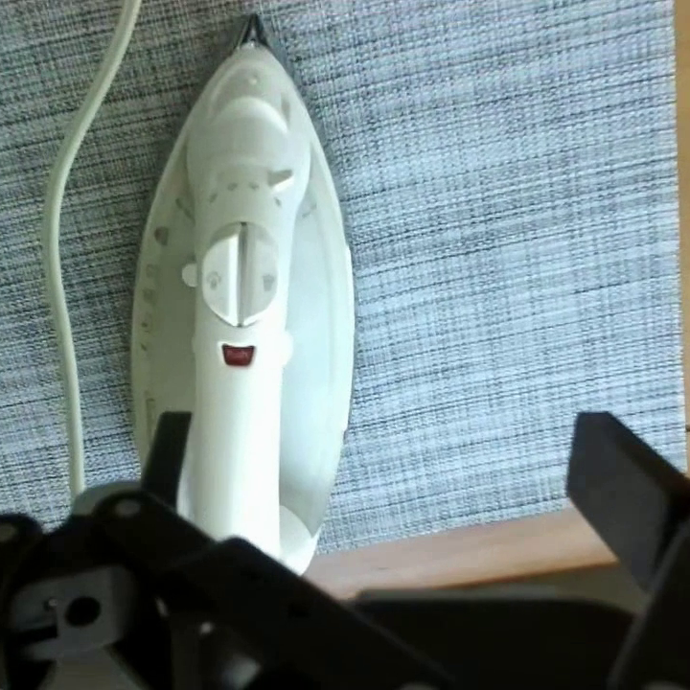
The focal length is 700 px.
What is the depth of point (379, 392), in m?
0.38
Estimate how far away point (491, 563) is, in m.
0.41
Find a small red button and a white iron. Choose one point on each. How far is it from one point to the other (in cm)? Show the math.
Small red button: at (237, 356), depth: about 28.1 cm
White iron: at (245, 286), depth: about 28.0 cm
Offset across the image: about 2.8 cm
Depth offset = 28.1 - 28.0 = 0.1 cm
Distance = sqrt(offset across the image^2 + depth offset^2) = sqrt(2.8^2 + 0.1^2) = 2.8 cm
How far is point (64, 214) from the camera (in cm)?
35.5
